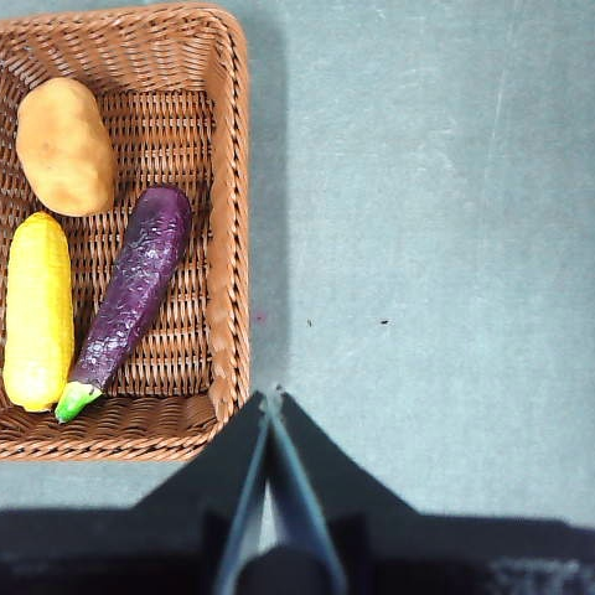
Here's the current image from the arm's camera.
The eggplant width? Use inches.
~1.4 in

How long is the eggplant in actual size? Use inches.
~5.8 in

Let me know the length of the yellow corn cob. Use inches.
~5.1 in

